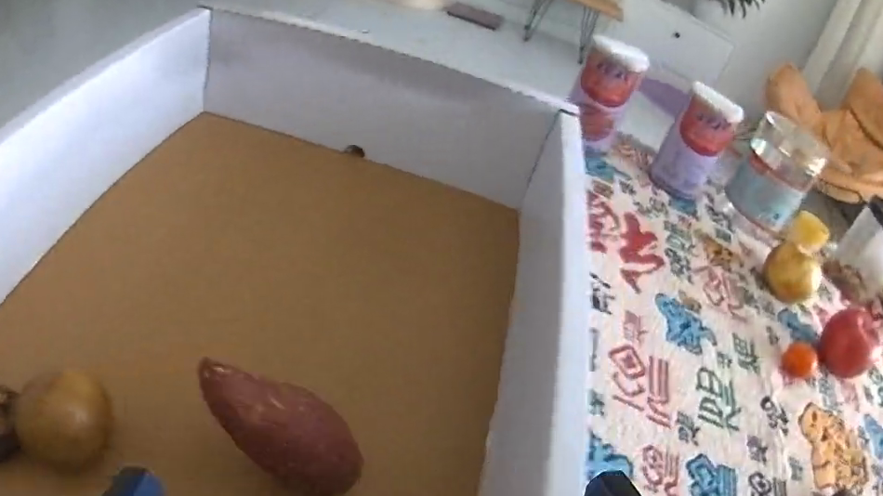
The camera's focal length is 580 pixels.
Input: Under the rule 'ignore the brown sweet potato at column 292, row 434 unless it is the nearer of it and the red apple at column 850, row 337 to the lens', is the brown sweet potato ignored?
Output: no
Input: Would a coin placed midway between the red apple and the brown sweet potato be on the left of the brown sweet potato in the photo?
Output: no
Input: Suppose this photo were printed on window glass so it reads correctly from indoors. Seen from indoors, is the red apple to the right or left of the brown sweet potato?
Output: right
Input: Subtracting the camera distance of the red apple from that of the brown sweet potato, is the result positive or negative?
Output: negative
Input: Which has less clearance from the photo's bottom edge, the red apple or the brown sweet potato?
Output: the brown sweet potato
